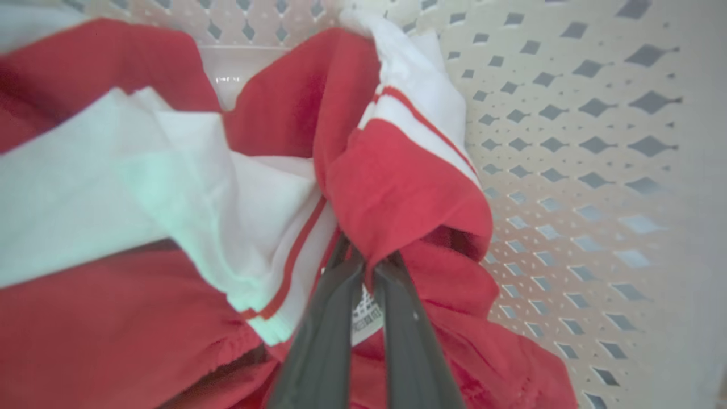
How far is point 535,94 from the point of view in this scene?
0.104 meters

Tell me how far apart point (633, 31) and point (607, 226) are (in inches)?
2.54

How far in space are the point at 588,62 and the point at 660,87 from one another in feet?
0.071

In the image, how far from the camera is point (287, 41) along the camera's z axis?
0.137 metres

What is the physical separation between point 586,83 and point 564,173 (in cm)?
3.3

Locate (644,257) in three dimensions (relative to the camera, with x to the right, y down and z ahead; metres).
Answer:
(0.098, 0.015, 0.092)

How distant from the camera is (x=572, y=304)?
11.9 cm

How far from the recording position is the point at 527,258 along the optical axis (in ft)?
0.435

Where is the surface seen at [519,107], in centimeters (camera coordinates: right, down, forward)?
(6.3, -4.4, 11.1)

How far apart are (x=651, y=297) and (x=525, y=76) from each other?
0.093 m

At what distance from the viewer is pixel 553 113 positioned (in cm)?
10.2

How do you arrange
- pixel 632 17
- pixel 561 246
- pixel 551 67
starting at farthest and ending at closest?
pixel 561 246 > pixel 551 67 > pixel 632 17

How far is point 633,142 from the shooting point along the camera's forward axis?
3.36 inches

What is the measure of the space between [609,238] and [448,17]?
10.8cm

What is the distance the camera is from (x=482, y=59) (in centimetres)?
11.4

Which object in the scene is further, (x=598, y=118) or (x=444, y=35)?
(x=444, y=35)

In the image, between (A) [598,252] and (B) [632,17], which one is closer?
(B) [632,17]

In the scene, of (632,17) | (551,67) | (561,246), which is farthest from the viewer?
(561,246)

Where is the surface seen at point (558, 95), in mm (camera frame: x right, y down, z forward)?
(70, -44, 97)

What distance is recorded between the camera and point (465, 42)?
0.115 meters

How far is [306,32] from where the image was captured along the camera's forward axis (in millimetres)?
133

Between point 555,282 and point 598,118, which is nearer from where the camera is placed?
point 598,118

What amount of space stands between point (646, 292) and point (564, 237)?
0.107 ft
